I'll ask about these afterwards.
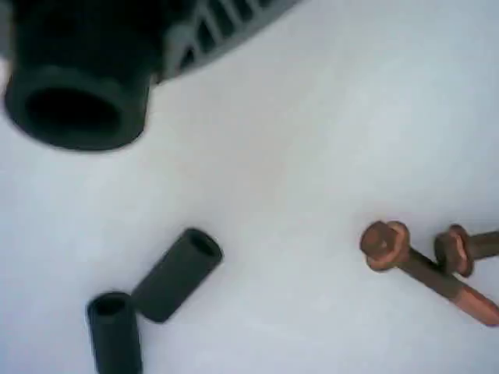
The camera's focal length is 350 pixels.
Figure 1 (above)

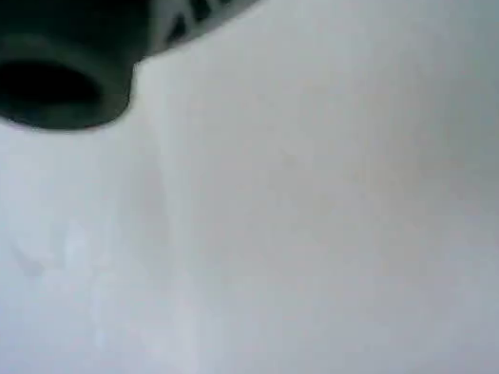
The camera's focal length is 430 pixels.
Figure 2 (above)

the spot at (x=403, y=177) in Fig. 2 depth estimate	8.1 in
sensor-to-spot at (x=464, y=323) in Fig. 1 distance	9.1 in
